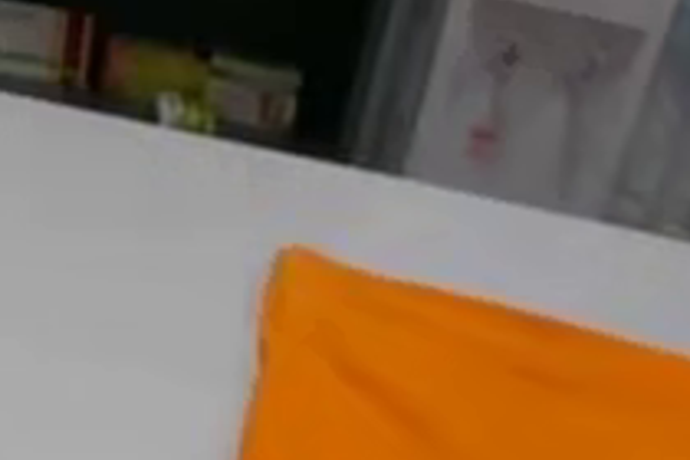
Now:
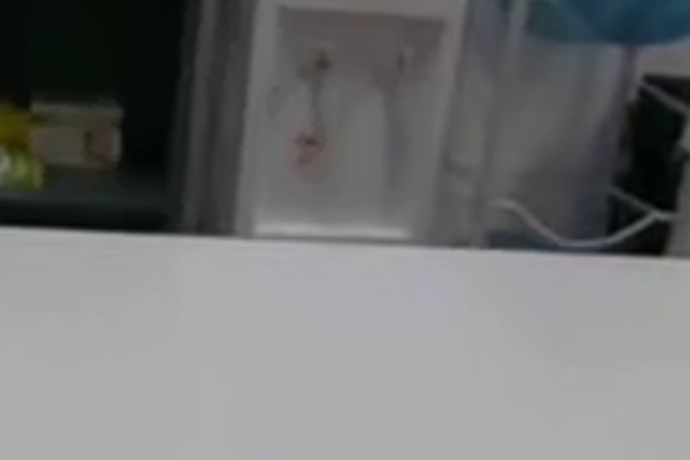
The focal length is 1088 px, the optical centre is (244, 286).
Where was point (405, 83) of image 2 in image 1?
[593, 90]
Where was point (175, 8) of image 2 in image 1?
out of view
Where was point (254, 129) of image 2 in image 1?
[429, 112]
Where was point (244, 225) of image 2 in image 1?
hidden
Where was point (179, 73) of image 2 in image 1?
[362, 49]
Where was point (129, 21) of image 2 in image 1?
out of view
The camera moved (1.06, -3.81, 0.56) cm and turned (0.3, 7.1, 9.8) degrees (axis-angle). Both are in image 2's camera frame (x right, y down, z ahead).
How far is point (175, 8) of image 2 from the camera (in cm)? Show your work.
Same point in image 1: out of view, so can't triangulate
Estimated depth ≈ 172.8 cm
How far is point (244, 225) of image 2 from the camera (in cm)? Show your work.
Same point in image 1: hidden, so can't triangulate
Estimated depth ≈ 155.2 cm
